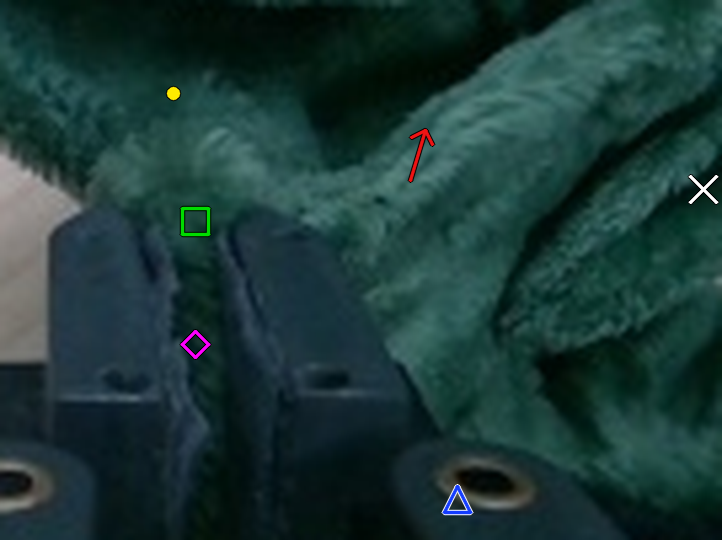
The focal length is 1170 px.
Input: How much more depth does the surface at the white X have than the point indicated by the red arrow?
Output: The surface at the white X is farther by 4.9 centimeters.
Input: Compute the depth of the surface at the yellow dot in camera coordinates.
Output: It's roughly 12.2 centimeters from the lens.
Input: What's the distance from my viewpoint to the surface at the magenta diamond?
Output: About 9.4 centimeters.
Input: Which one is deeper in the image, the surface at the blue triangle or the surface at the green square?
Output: That's the surface at the green square.
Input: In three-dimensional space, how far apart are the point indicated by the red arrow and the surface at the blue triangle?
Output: Best guess: 5.5 centimeters.
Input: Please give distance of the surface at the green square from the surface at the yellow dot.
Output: I get 2.7 centimeters.
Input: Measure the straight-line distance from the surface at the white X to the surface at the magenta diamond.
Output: Straight line: 9.6 centimeters.
